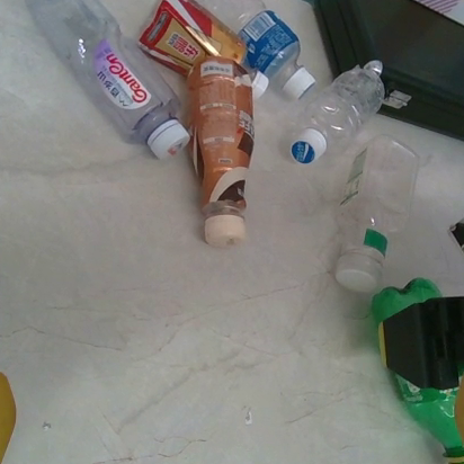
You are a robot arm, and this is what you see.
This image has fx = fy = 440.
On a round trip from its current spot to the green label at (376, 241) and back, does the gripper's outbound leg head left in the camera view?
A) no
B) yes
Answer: A
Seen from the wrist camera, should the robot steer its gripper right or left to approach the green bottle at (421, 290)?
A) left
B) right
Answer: B
